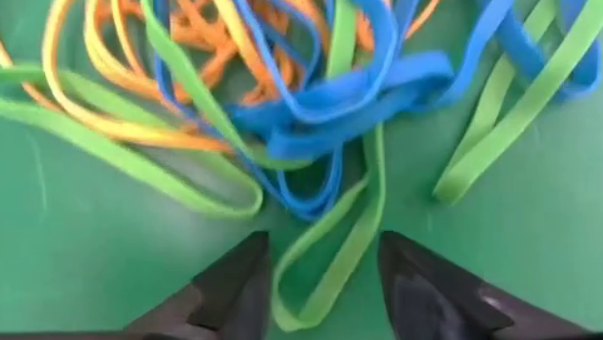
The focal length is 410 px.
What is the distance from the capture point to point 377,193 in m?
0.11

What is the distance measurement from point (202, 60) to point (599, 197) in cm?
11.9

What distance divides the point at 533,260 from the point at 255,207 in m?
0.08

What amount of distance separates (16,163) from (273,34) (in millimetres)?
80

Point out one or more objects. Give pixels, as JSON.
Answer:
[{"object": "green band", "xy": [324, 266]}]

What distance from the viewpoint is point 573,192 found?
0.390 ft

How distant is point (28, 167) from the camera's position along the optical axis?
11.0cm

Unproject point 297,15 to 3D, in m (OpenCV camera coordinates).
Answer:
(-0.001, -0.037, 0.097)

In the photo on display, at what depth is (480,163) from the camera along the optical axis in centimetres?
10.9

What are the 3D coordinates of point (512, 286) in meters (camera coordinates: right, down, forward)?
(0.059, 0.033, 0.116)

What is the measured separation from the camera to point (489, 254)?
4.55 inches

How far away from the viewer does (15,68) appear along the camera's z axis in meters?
0.10

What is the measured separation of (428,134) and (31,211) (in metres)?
0.11

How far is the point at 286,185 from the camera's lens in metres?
0.11

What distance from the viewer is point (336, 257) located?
4.43 inches
